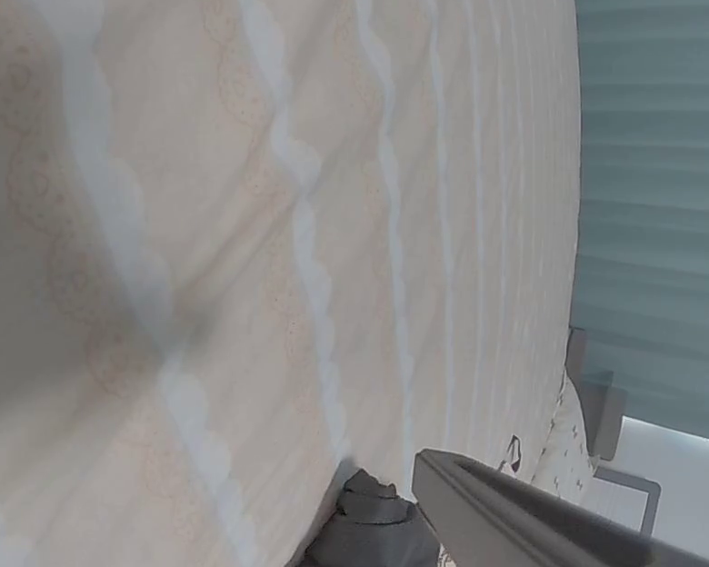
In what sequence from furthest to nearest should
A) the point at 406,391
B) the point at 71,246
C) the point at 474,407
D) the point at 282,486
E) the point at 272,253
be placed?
the point at 474,407
the point at 406,391
the point at 282,486
the point at 272,253
the point at 71,246

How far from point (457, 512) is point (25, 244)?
0.11 metres

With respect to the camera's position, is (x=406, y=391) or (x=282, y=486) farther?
(x=406, y=391)

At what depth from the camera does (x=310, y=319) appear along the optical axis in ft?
0.68

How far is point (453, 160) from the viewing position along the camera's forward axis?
33.2cm

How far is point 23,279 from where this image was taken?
9.3 cm

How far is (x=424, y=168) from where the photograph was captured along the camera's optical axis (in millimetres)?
288

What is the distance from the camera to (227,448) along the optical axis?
0.581 ft

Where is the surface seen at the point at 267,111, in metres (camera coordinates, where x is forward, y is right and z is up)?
(0.159, -0.028, 0.061)

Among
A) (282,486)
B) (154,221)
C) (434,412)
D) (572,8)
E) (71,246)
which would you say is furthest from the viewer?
(572,8)

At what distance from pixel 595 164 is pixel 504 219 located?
4.097 feet

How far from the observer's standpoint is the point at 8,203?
0.09m

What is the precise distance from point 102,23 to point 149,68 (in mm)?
19

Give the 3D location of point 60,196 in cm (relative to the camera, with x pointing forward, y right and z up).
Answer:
(9.8, -7.0, 2.1)

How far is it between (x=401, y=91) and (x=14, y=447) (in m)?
0.24

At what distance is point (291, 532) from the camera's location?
240 millimetres

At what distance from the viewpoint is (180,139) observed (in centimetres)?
12.8

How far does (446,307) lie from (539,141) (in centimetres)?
37.5

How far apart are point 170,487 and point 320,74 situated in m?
0.17

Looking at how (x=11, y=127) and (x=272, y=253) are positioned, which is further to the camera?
(x=272, y=253)

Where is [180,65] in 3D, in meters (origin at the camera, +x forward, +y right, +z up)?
(0.122, -0.048, 0.064)

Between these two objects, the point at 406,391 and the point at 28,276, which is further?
the point at 406,391

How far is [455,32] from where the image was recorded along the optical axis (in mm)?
311
